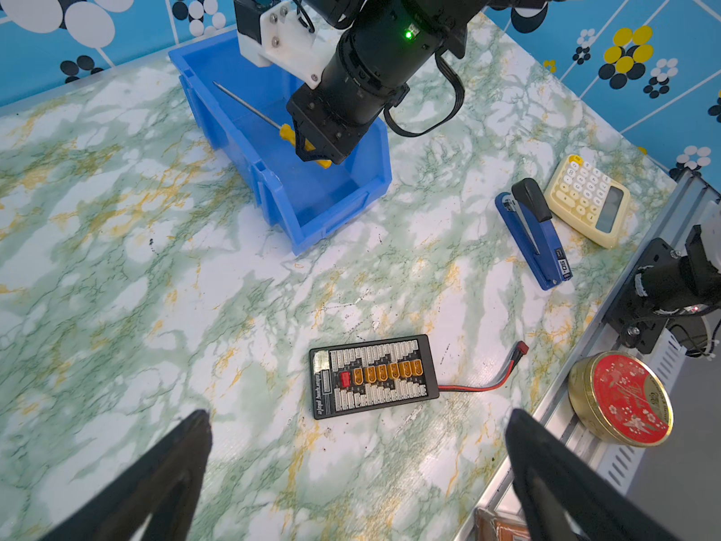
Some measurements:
From this vantage point, how far off is the spot at (124, 410)?
a. 18.4 centimetres
b. 30.9 centimetres
Answer:
b. 30.9 centimetres
Between the spot at (174, 171) and the spot at (554, 214), how much farther out is the latter?
a. 7.3 centimetres
b. 10.8 centimetres
Answer:
b. 10.8 centimetres
Camera-to-spot at (70, 332) range?
a. 14.9 centimetres
b. 31.8 centimetres
Answer:
b. 31.8 centimetres
